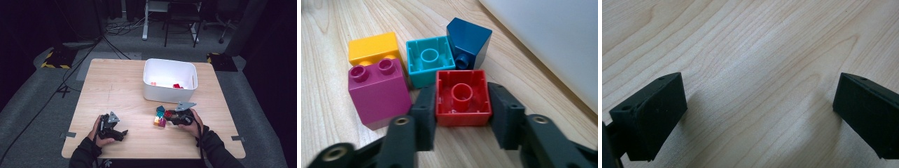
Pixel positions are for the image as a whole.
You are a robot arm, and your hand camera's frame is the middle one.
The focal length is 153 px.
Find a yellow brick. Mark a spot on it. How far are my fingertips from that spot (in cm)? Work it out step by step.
Where the fingertips would meet: at (461, 93), depth ≈ 11.2 cm
Yellow brick: at (372, 48), depth ≈ 10.2 cm
Forward = object depth - fingertip depth = 10.2 - 11.2 = -1.0 cm
Right of the fingertips ≈ -6.0 cm
Down from the fingertips ≈ -3.1 cm
Straight-line distance = √(forward² + right² + down²) = √((-1.0)² + (-6.0)² + (-3.1)²) = 6.8 cm
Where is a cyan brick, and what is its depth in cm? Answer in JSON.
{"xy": [430, 60], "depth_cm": 11.5}
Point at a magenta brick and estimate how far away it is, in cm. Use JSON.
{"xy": [377, 96], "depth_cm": 8.8}
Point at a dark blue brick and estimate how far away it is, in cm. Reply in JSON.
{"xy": [469, 40], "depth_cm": 10.4}
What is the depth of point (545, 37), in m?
0.11
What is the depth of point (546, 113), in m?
0.11
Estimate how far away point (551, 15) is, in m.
0.10
